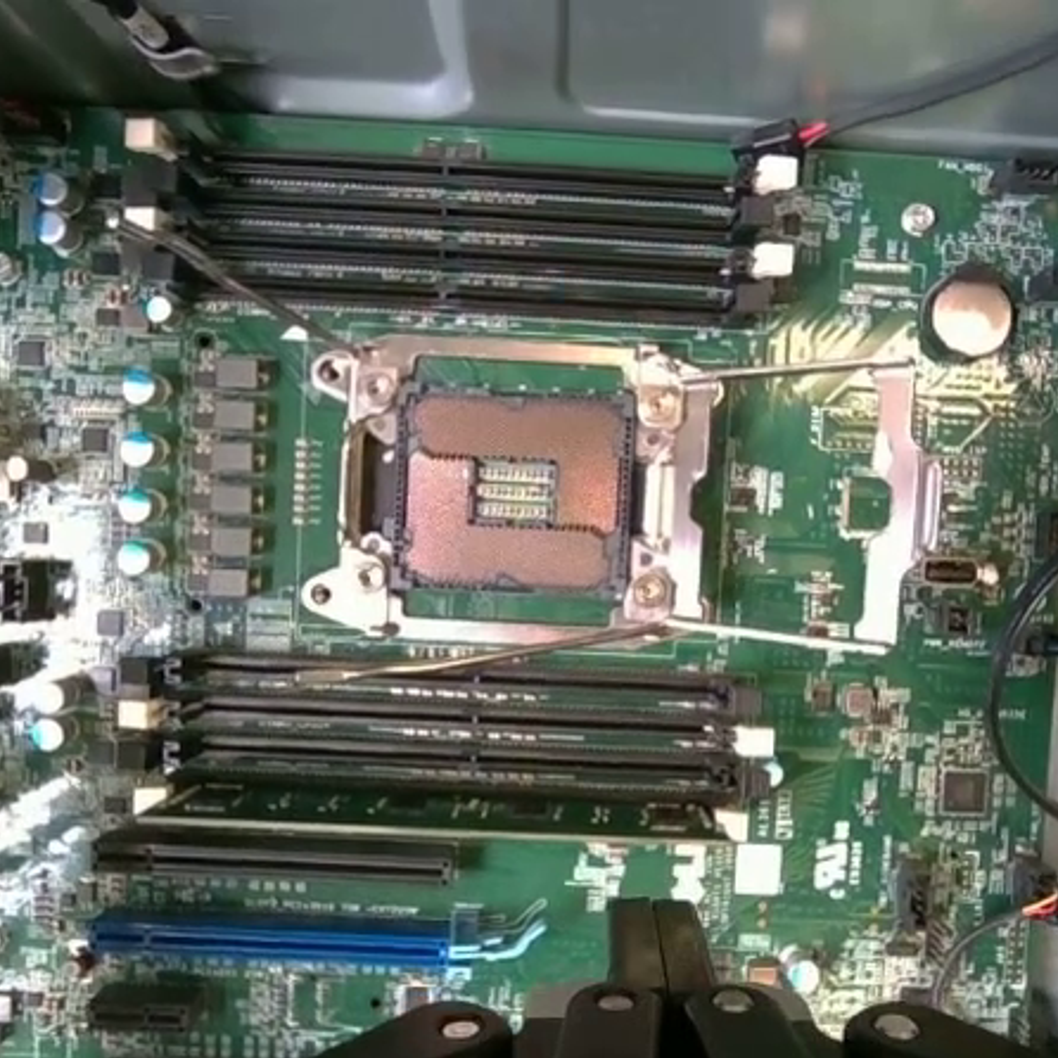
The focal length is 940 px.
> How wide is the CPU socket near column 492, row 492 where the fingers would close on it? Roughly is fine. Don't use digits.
nine centimetres
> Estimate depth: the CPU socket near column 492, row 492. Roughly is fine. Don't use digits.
twenty-four centimetres
